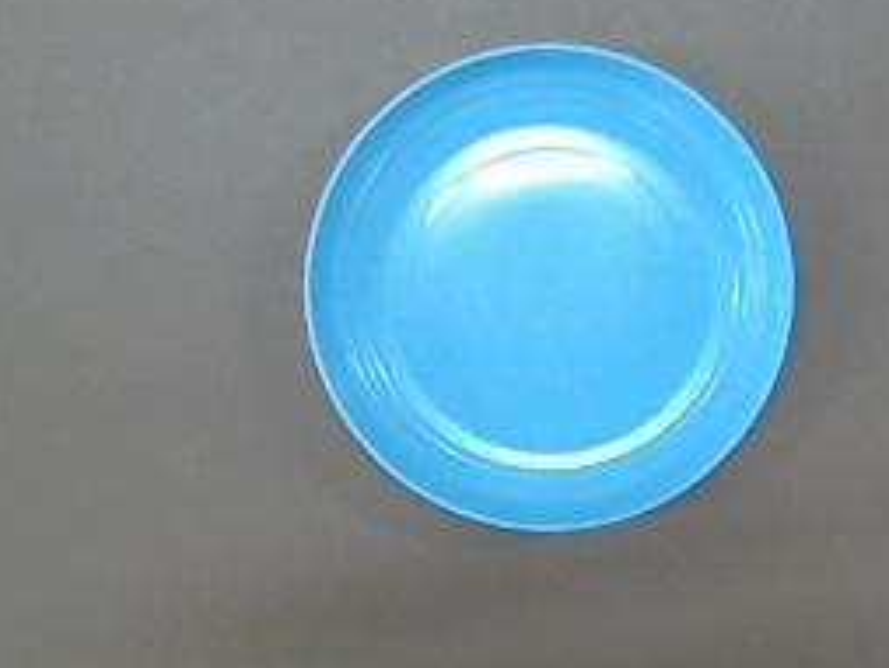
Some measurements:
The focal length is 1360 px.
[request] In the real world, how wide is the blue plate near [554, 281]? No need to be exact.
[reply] Around 0.20 m across.
